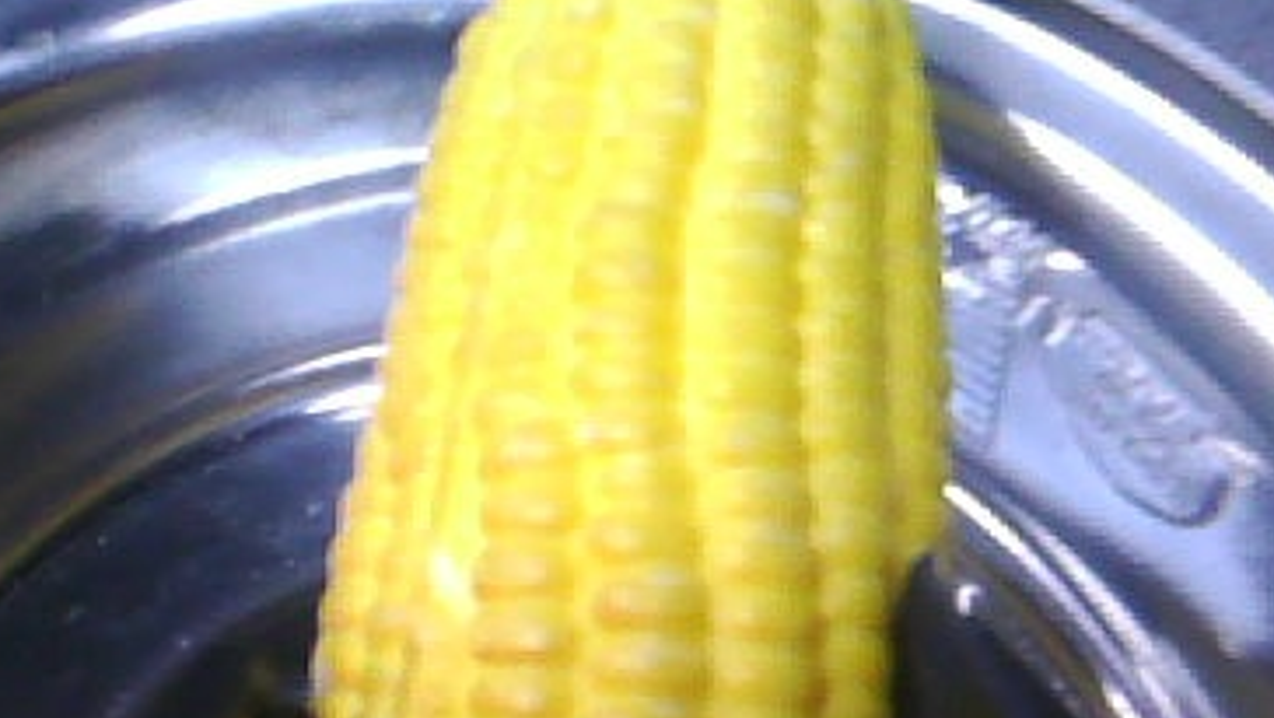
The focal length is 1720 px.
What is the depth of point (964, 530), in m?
0.204
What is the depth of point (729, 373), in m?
0.105
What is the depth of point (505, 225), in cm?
11.3
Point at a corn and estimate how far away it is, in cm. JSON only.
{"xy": [638, 516], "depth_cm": 9.9}
